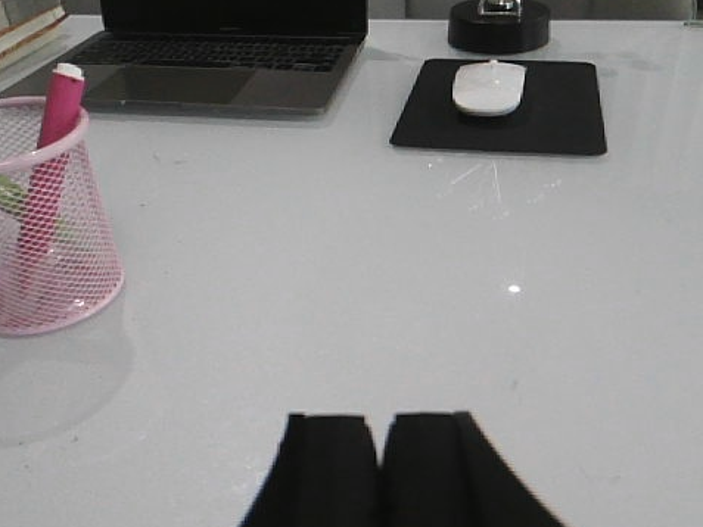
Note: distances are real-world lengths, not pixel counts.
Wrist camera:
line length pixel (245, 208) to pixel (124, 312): 12 cm
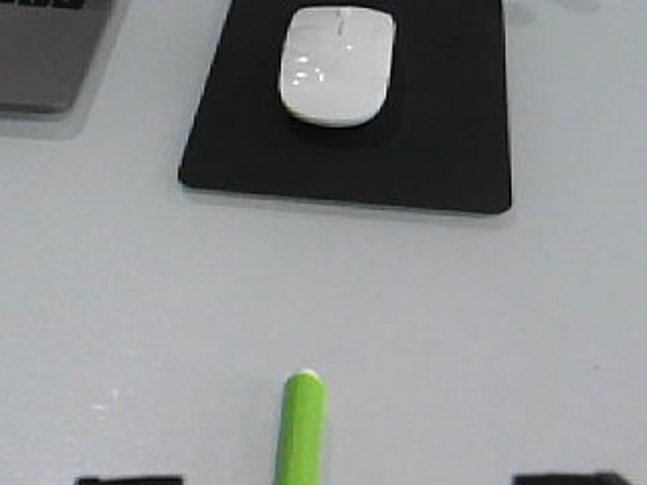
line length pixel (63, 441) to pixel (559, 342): 21 cm
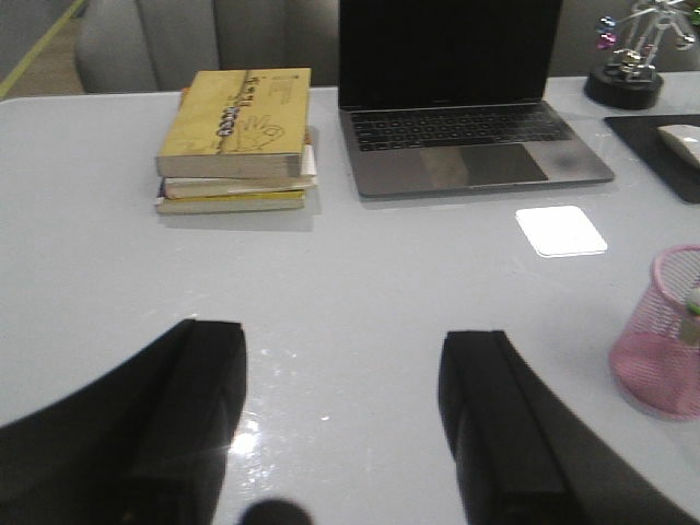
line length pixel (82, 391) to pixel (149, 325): 39 cm
